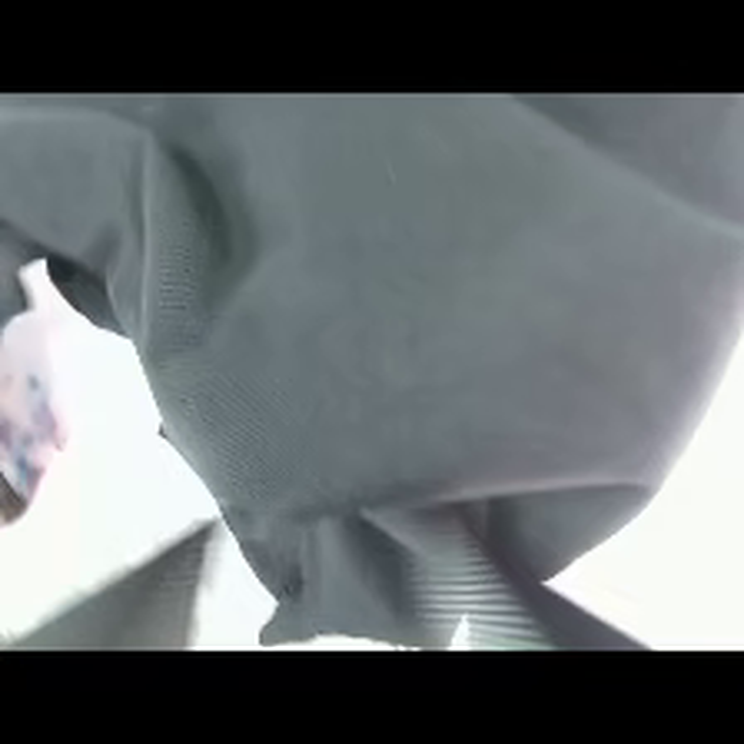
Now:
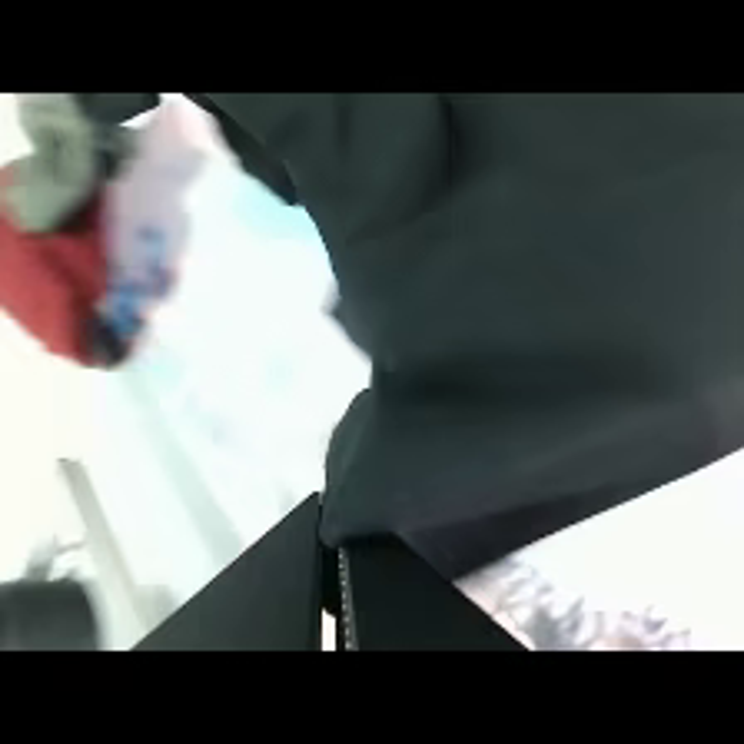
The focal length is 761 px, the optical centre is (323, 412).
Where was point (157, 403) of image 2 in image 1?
[47, 549]
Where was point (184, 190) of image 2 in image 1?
[39, 330]
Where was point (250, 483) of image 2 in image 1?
hidden
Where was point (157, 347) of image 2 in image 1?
[39, 491]
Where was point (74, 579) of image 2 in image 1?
out of view
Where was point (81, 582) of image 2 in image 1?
out of view
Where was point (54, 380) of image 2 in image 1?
out of view
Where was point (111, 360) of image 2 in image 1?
[4, 517]
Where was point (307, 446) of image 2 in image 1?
hidden
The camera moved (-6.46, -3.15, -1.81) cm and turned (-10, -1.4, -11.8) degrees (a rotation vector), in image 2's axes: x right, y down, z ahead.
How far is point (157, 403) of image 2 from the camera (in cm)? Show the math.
Same point in image 1: (47, 549)
Lens distortion: small
With the camera's turn undone = (47, 549) rotated by (10, 1.4, 11.8) degrees = (62, 359)
Disparity in x = 62 - 157 = -95 px
Pixels from centre = 62 - 323 = -261 px
Depth = (focal length × move right - pixels from centre × move ahead) / disparity = (761 × (-6.46) - (-261) × (-1.81)) / (-95) = (-4916.06 - 472.41) / (-95) = -5388.47 / (-95) = 56.7 cm
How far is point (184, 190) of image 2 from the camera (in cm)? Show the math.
Same point in image 1: (39, 330)
Lens distortion: small
With the camera's turn undone = (39, 330) rotated by (10, 1.4, 11.8) degrees = (86, 136)
Disparity in x = 86 - 184 = -98 px
Pixels from centre = 86 - 323 = -237 px
Depth = (focal length × move right - pixels from centre × move ahead) / disparity = (761 × (-6.46) - (-237) × (-1.81)) / (-98) = (-4916.06 - 428.97) / (-98) = -5345.03 / (-98) = 54.5 cm
